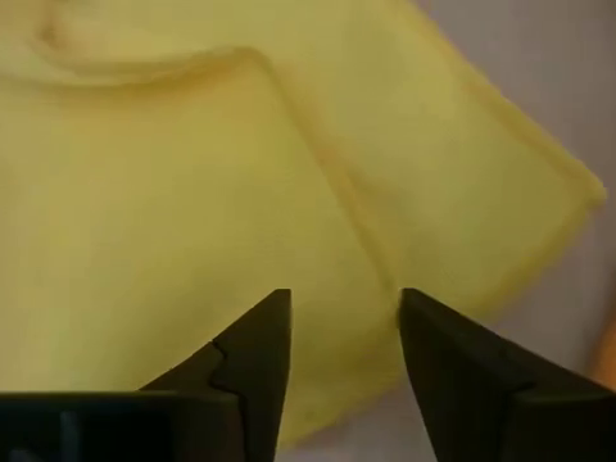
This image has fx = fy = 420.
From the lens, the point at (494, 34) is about 12.7 cm away.
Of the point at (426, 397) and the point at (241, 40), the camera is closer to the point at (426, 397).
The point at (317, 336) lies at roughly 12.0 cm from the camera.
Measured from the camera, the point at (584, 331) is 11.0 cm away.
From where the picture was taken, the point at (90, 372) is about 13.2 cm away.
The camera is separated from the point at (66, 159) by 14.3 cm.
